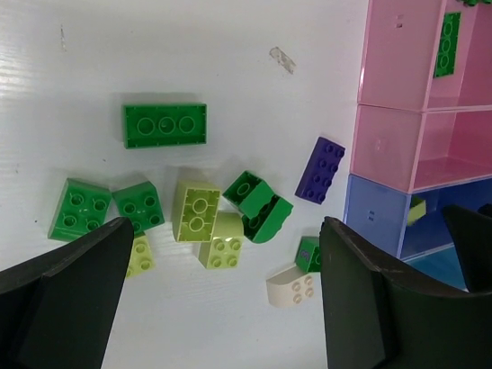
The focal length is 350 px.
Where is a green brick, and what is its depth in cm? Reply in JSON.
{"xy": [150, 124], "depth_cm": 26.3}
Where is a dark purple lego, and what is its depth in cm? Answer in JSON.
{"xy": [326, 157], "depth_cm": 35.2}
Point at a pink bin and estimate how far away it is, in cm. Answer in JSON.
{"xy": [410, 0], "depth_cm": 29.4}
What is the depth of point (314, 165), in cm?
34.9
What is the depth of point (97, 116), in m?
0.25
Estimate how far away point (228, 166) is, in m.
0.31
